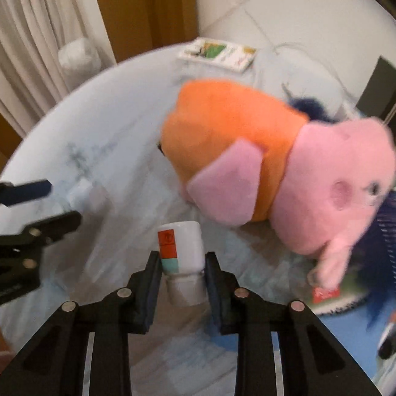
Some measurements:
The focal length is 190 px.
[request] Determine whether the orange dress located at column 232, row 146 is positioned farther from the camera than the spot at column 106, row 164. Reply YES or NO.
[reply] NO
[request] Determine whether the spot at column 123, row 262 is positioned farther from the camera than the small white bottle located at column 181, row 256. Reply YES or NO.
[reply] YES
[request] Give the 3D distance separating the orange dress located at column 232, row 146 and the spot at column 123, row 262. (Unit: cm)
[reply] Around 14.6 cm.
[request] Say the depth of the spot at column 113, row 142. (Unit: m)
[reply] Roughly 0.239 m from the viewpoint.
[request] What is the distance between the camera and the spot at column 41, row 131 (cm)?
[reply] About 27.3 cm.
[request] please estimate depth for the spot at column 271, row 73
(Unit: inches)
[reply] The depth is 13.2 in.
